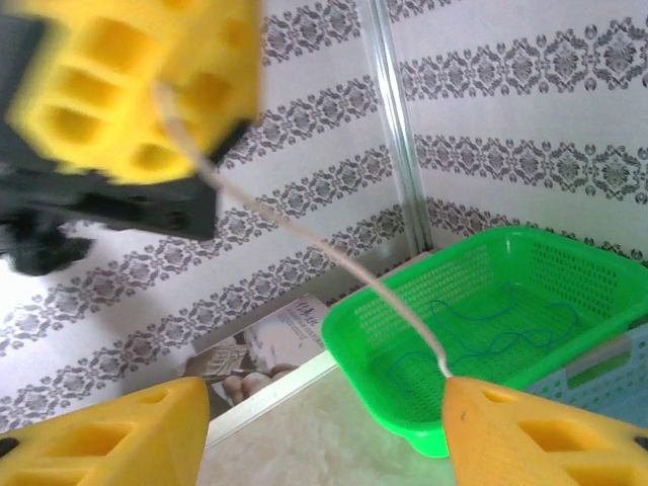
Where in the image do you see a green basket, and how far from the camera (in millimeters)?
[567,263], 561 millimeters

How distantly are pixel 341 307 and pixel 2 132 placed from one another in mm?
525

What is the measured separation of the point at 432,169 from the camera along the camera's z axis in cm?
77.7

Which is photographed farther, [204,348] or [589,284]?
[204,348]

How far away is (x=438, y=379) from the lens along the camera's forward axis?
53.5cm

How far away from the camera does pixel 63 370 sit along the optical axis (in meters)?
0.65

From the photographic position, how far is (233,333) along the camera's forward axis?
771 millimetres

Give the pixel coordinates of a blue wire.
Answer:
(483, 319)

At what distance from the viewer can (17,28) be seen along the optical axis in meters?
0.07

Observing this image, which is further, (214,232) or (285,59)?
(285,59)

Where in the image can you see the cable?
(304, 235)

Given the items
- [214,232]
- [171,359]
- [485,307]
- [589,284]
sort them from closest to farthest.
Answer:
[214,232] < [589,284] < [485,307] < [171,359]

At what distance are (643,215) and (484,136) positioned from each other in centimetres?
24.6

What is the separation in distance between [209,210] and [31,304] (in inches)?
24.70

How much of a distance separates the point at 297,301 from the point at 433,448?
0.38 meters

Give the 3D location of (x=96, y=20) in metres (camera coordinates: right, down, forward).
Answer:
(-0.040, -0.039, 0.068)

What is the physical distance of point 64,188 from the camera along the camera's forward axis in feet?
0.32

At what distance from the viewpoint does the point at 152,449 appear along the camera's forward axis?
0.214 feet

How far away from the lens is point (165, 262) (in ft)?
2.23

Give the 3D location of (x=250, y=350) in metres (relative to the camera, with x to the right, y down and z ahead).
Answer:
(-0.121, 0.170, 0.654)
